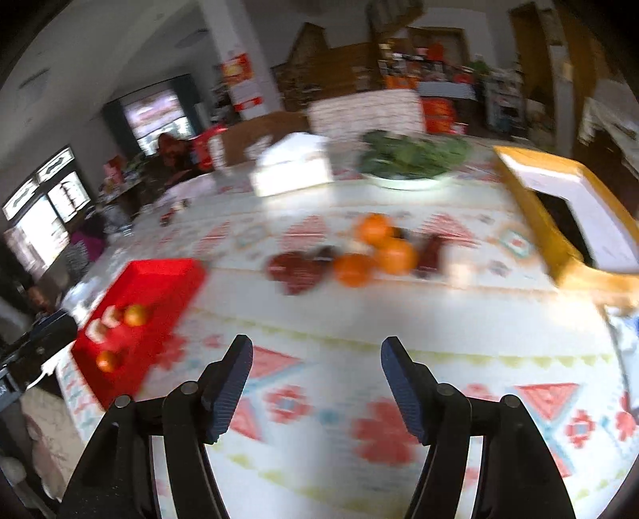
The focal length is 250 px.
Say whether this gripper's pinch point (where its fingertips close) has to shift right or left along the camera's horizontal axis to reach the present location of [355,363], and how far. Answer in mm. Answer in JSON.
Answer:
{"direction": "right", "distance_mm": 30}

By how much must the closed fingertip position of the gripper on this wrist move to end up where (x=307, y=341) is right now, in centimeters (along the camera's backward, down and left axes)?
(-8.2, 2.1, 0.8)

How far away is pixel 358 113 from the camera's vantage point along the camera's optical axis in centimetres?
74.2

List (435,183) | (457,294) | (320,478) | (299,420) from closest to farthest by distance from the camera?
(320,478), (299,420), (457,294), (435,183)

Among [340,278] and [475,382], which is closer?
[475,382]

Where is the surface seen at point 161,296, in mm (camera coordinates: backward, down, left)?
(-324, 32, 239)

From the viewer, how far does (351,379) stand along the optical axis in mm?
175

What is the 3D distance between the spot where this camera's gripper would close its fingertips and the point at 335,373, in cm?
6.8

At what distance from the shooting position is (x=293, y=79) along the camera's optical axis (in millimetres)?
2795

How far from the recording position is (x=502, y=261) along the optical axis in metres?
0.20

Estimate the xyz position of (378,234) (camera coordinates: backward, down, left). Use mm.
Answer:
(-229, -40, -61)

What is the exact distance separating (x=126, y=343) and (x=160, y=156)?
3.79 meters

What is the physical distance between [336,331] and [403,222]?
0.17m

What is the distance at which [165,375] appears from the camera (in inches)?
8.64

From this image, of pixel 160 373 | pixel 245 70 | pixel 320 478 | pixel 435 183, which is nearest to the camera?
pixel 320 478

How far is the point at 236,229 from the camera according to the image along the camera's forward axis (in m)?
0.40

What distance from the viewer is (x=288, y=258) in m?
0.26

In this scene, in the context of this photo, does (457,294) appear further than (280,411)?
Yes

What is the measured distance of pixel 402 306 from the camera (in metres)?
0.21

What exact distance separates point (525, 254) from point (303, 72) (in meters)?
4.22

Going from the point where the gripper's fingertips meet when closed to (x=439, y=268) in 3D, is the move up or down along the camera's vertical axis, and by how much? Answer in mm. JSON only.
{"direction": "up", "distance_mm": 43}

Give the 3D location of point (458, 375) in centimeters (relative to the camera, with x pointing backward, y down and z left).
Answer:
(-14.9, 7.4, -10.6)

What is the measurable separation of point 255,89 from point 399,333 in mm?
2809

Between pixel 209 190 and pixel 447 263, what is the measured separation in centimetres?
66.7

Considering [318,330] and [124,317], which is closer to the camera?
[318,330]

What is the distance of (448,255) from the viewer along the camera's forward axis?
233mm

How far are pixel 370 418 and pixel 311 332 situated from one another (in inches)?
3.70
